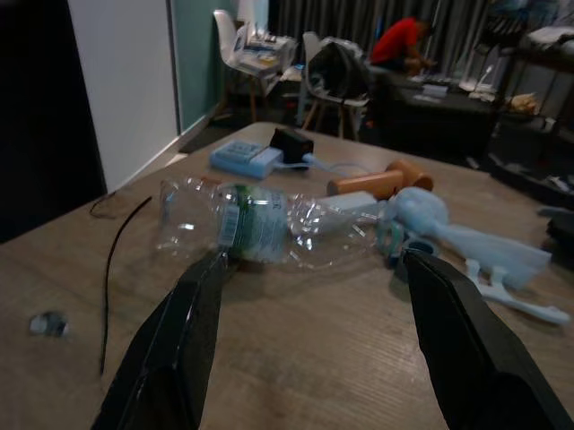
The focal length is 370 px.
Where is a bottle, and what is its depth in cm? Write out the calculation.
Location: (260, 224)
Opposite edges: (263, 262), (271, 190)
Size in pixels = sqrt((271 - 263)^2 + (262 - 190)^2) = 72 px
True size: about 5.8 cm
Distance from the camera = focal length * true size / size in pixels = 370 * 5.8 / 72 = 29.8 cm
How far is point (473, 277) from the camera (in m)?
0.31
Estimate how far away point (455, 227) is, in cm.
34.7
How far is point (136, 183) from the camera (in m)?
0.42
